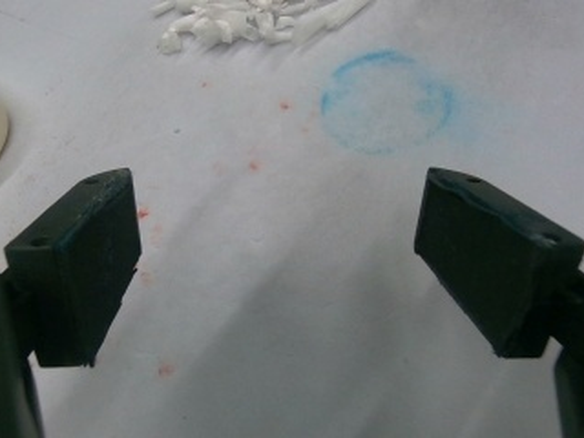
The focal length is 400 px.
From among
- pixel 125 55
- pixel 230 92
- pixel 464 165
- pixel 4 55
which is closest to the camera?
pixel 464 165

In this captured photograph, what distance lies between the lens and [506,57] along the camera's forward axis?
0.479ft

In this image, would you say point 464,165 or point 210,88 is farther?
point 210,88

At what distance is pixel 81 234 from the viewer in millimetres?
74

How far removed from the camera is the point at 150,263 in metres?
0.134

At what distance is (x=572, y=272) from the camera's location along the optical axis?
0.072 m

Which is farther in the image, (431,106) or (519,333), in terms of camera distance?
(431,106)

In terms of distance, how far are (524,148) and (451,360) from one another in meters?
0.070

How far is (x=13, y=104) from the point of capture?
7.67 inches

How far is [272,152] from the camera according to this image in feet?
0.480

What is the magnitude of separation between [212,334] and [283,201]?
49 mm

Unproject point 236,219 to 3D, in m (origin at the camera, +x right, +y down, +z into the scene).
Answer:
(-0.019, 0.000, 0.136)

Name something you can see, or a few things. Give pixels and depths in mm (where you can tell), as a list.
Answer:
- blue ring [385, 101]
- white scraps [236, 20]: 186 mm

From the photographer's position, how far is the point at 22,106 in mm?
192

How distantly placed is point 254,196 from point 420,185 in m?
0.055

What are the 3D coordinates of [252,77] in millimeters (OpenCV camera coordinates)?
(-17, -60, 167)

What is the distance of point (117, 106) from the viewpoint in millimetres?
176

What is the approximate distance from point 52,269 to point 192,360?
59 mm
